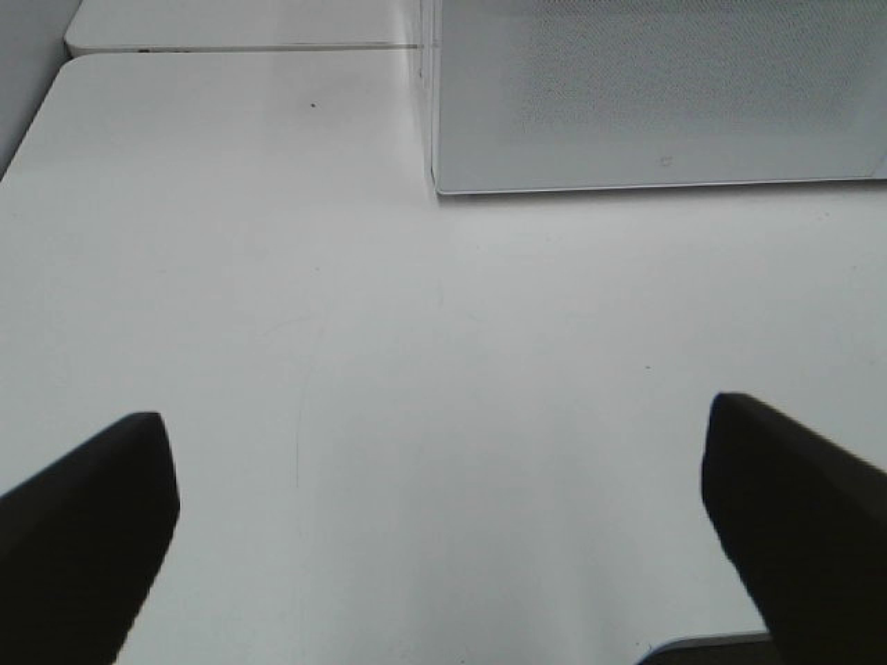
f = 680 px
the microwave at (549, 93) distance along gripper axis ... 39.8 cm
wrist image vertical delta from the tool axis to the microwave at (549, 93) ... up: 3.9 cm
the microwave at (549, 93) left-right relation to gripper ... right
